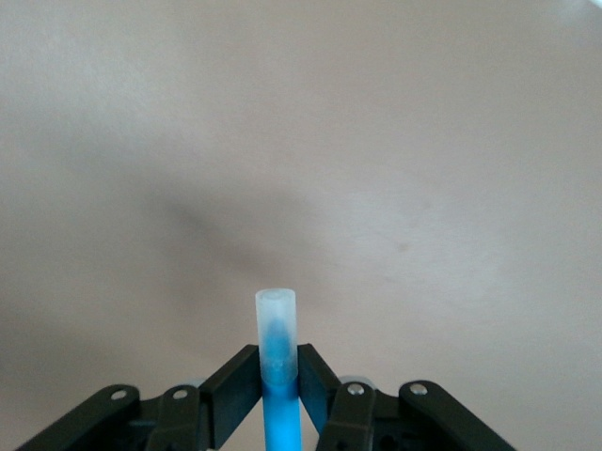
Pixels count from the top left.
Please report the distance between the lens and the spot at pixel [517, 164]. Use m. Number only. 0.343
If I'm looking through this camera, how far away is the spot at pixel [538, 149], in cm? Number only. 34.3
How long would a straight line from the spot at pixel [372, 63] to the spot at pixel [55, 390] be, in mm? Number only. 443
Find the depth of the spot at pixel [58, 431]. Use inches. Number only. 3.7
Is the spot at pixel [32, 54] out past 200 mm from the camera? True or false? True.
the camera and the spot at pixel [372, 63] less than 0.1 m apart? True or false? False.
